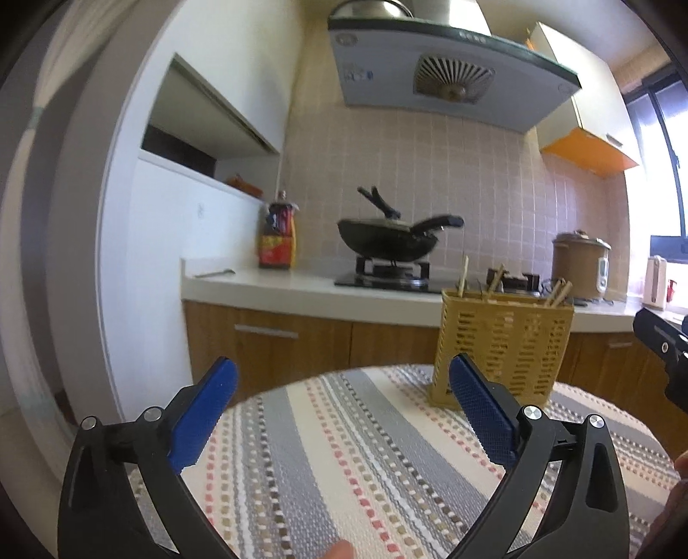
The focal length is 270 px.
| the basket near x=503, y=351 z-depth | 0.269 m |
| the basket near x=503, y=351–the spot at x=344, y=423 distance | 0.207 m |
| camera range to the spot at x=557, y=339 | 0.249 m |
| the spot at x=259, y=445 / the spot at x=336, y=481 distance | 0.089 m |
